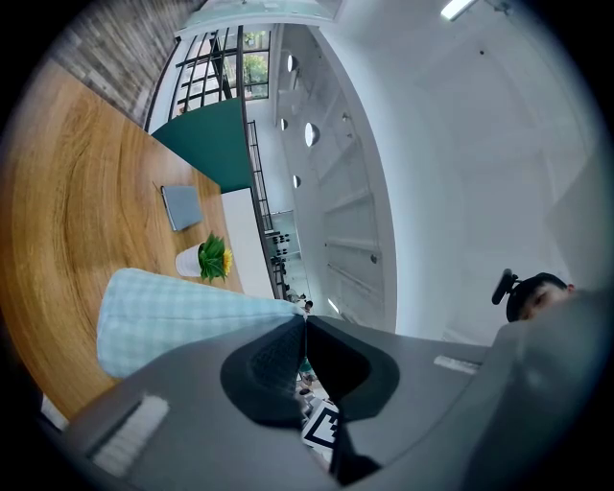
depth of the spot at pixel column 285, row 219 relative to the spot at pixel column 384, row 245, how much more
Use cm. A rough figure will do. 457 cm
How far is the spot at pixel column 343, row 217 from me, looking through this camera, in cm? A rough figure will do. 385 cm
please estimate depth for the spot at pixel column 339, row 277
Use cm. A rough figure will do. 496 cm
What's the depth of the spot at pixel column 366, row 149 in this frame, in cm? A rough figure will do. 132 cm
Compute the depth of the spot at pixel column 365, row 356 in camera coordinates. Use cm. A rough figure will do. 5 cm
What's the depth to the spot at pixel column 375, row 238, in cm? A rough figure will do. 280 cm
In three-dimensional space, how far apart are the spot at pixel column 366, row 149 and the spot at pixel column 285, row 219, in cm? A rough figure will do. 490 cm
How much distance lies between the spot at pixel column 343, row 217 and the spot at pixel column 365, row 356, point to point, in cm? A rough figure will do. 400 cm
